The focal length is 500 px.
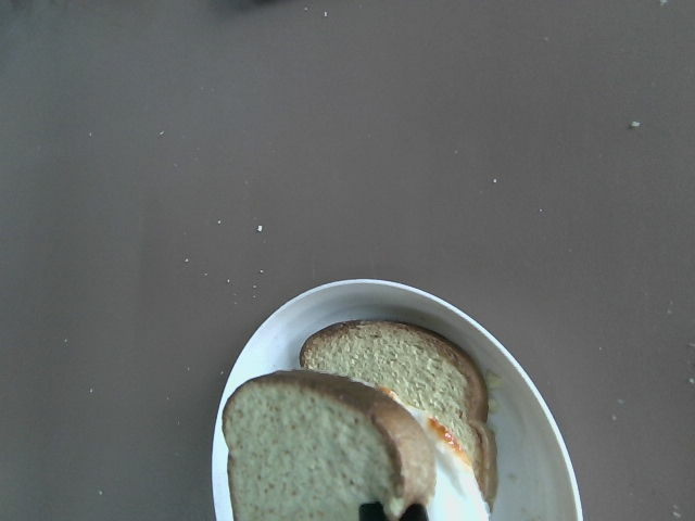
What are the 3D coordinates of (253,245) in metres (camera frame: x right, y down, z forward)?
(-0.064, -0.009, 0.336)

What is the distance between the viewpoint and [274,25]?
349 mm

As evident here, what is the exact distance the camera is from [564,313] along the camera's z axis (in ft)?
0.739

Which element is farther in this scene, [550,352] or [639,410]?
[550,352]

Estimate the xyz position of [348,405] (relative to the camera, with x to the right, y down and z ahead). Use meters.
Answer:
(0.000, 0.044, 0.149)

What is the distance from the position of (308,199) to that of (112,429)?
253mm

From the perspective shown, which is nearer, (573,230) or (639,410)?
(639,410)

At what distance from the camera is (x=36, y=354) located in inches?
18.88

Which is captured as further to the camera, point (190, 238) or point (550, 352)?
point (190, 238)

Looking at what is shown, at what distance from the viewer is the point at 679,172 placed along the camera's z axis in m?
0.207

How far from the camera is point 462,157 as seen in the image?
0.261m

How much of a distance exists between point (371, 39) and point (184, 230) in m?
0.193

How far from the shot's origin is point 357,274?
0.288 metres

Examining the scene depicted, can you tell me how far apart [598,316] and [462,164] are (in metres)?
0.099

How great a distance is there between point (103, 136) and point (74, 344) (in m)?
0.190

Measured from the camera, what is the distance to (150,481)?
1.204 ft

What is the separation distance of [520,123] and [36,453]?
1.617ft

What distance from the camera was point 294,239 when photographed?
1.040 feet

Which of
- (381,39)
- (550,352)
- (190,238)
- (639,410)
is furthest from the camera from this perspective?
(190,238)

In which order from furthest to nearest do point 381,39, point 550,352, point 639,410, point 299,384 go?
point 381,39 > point 550,352 > point 639,410 > point 299,384

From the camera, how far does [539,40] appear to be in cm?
24.5

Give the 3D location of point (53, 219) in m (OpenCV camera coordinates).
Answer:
(-0.289, -0.038, 0.492)

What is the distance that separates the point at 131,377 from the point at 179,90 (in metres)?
0.230
